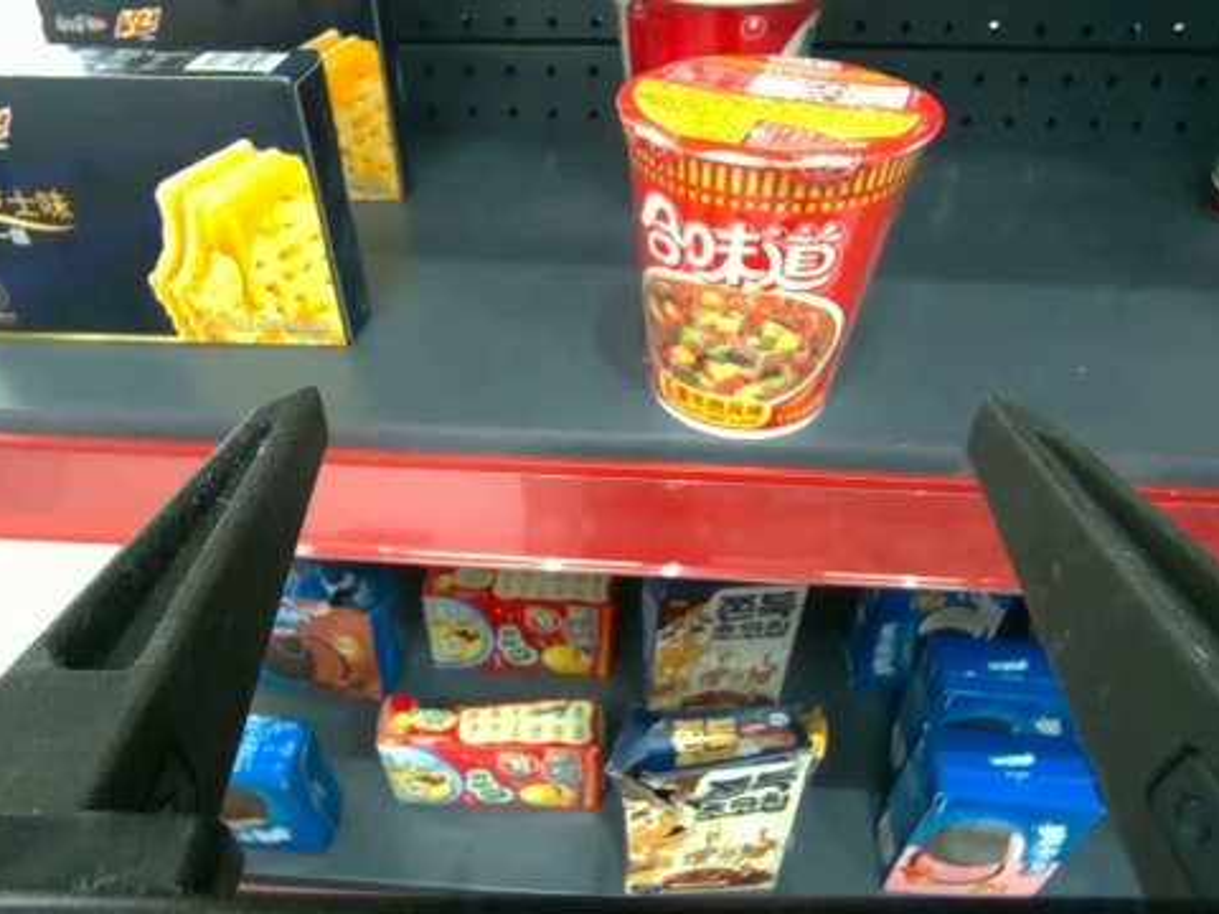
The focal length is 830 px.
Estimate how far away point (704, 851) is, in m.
0.513
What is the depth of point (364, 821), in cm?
57.7
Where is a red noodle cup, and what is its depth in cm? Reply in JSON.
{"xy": [775, 140], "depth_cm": 22.6}
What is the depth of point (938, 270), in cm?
37.8
